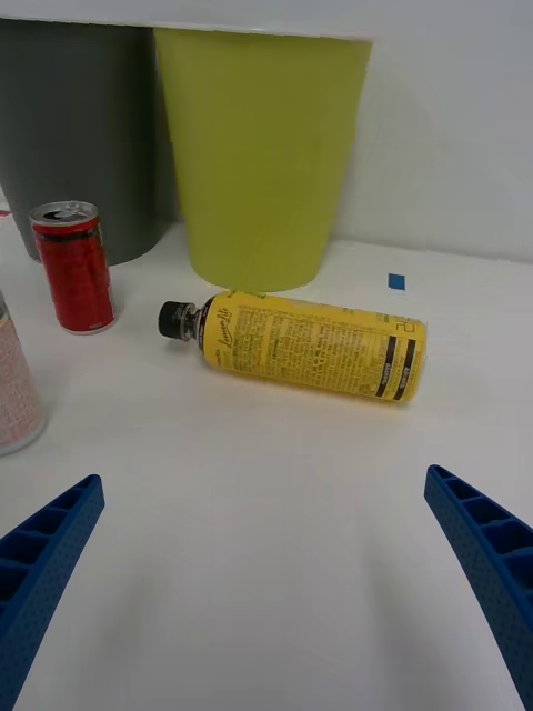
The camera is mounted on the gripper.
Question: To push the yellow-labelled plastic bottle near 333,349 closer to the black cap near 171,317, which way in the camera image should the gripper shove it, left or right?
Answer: left

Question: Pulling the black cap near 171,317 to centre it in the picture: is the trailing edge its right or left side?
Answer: left

